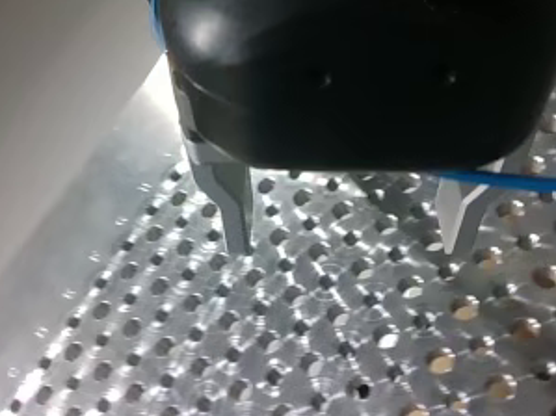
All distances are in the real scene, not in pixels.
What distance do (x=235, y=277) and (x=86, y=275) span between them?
0.077 metres

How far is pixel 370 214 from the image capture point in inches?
8.76

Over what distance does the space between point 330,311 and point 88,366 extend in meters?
0.105

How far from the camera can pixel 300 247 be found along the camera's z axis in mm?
227

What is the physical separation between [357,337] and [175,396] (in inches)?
2.89

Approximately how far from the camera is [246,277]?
0.230 meters

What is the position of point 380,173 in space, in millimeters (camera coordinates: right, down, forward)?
(42, -14, 229)

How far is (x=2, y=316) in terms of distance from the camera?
0.889 ft

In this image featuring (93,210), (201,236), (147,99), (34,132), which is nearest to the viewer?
(201,236)

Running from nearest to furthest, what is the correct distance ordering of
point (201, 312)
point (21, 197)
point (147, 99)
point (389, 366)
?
point (389, 366) → point (201, 312) → point (147, 99) → point (21, 197)

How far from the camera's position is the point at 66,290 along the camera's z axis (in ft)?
0.867

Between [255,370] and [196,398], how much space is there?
0.083ft

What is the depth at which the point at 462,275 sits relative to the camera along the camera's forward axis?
0.195m

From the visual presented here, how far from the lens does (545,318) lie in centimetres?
17.8

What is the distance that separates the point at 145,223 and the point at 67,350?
0.064 meters

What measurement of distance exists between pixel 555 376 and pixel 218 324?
0.122 m

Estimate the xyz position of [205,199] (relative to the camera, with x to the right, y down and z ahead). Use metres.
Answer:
(-0.033, -0.004, 0.260)

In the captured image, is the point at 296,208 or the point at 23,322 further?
the point at 23,322

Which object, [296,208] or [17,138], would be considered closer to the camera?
[296,208]

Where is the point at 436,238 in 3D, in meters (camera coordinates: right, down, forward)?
(0.058, 0.011, 0.206)

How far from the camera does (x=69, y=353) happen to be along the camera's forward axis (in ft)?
0.807

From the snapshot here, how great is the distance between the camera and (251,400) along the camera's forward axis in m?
0.202

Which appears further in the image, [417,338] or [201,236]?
[201,236]
